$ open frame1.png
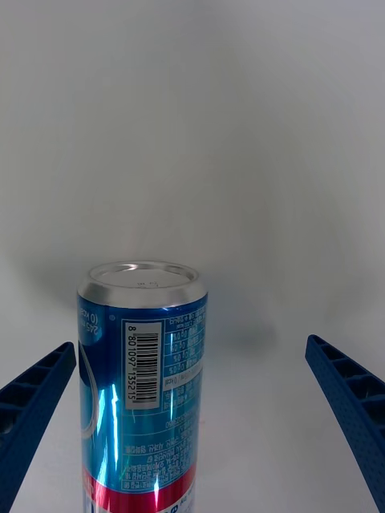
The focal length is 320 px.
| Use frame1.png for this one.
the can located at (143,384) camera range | 11.1 centimeters |
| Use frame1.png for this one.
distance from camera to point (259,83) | 13.4 centimeters |
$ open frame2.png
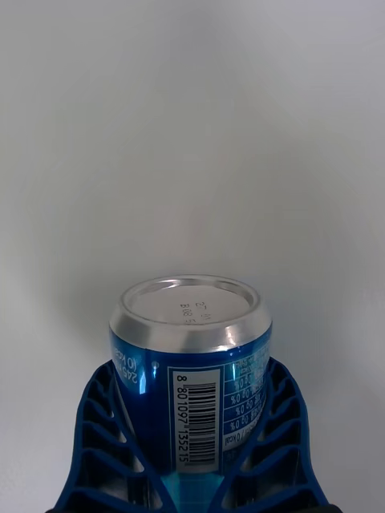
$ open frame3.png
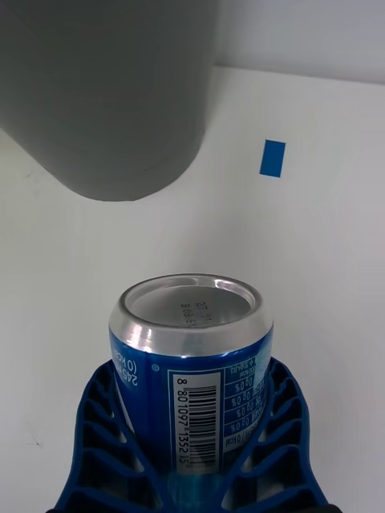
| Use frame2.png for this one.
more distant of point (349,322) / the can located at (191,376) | point (349,322) |
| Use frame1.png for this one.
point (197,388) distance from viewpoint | 13.1 centimeters |
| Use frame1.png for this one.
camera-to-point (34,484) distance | 19.1 centimeters |
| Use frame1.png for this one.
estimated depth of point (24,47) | 14.4 centimeters |
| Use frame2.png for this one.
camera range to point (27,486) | 17.7 centimeters |
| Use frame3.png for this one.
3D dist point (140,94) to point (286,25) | 19.7 centimeters |
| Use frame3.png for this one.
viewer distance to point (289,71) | 30.6 centimeters |
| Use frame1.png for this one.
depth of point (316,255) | 14.4 centimeters |
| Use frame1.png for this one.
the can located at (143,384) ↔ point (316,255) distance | 9.4 centimeters |
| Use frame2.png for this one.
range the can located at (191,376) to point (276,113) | 10.1 centimeters |
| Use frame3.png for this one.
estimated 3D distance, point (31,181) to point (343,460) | 33.1 centimeters |
